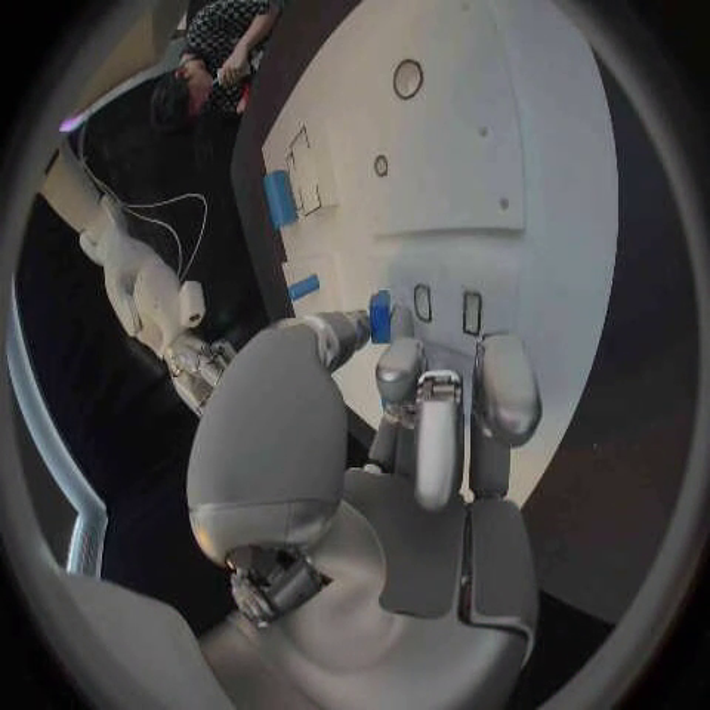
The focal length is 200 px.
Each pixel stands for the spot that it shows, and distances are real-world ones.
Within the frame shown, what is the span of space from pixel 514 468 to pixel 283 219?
325mm

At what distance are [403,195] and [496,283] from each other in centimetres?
7.3

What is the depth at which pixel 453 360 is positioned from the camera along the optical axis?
0.139m

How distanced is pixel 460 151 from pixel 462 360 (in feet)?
0.349

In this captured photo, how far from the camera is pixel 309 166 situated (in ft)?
0.501

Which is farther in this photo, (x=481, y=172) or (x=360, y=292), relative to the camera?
(x=360, y=292)

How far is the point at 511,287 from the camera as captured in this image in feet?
0.292

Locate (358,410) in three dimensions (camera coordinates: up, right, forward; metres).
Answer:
(-0.073, 0.001, 0.325)

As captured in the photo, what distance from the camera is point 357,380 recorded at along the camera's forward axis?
28.8cm

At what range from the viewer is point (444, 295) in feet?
0.402

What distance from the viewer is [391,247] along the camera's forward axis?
144 millimetres

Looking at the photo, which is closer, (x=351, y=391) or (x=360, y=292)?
(x=360, y=292)

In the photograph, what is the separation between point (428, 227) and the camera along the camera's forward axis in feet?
0.362

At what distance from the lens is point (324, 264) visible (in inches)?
8.75

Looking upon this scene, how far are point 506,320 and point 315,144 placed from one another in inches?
7.37

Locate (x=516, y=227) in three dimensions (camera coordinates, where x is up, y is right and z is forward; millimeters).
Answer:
(50, 78, 72)

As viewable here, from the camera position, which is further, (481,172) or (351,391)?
(351,391)

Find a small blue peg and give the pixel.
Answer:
[379, 315]
